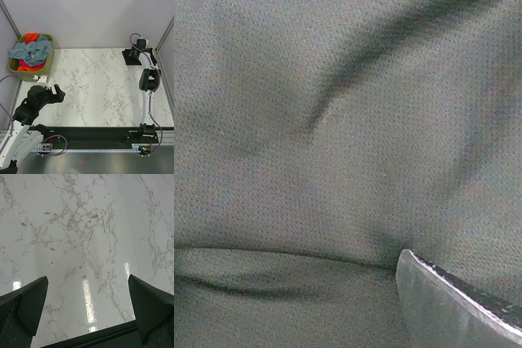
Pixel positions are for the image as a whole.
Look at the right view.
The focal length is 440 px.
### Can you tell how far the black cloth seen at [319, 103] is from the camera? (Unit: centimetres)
14.0

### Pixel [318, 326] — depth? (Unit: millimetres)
147

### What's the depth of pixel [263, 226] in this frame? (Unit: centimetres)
13.6

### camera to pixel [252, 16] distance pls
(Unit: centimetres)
13.3

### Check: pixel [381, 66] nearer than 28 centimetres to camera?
yes

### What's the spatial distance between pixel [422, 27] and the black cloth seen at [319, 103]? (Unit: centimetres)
4.1

